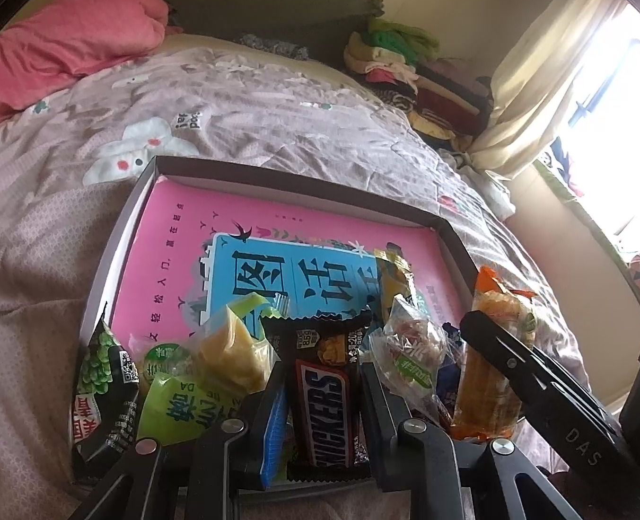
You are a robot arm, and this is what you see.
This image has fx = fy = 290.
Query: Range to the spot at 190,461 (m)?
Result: around 0.062 metres
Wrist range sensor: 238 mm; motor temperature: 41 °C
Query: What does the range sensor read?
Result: 238 mm
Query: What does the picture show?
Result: A black gripper reaches towards a Snickers bar among other wrapped snacks in a shallow box on a bed, with folded clothes and a bright window behind.
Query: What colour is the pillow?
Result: The pillow is pinkish red.
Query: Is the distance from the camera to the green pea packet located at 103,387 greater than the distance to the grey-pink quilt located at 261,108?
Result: no
